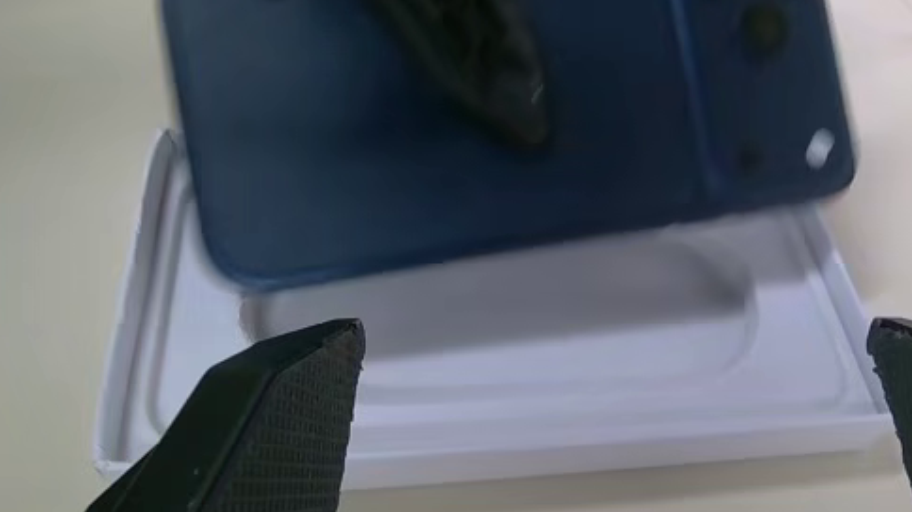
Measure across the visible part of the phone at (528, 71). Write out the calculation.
Real span ≈ 15.1 cm
Endpoints: (182, 128), (827, 23)
Span in the image = √((827 − 182)² + (128 − 23)²) = 653 px
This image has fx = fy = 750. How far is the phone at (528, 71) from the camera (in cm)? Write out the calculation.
Distance = focal length × real span ÷ span in the image = 750 × 15.1 ÷ 653 = 17.3 cm
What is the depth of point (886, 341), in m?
0.094
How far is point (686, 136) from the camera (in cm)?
17.3
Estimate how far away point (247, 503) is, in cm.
6.5
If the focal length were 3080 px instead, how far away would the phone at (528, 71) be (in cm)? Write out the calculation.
Distance = focal length × real span ÷ span in the image = 3080 × 15.1 ÷ 653 = 71.2 cm
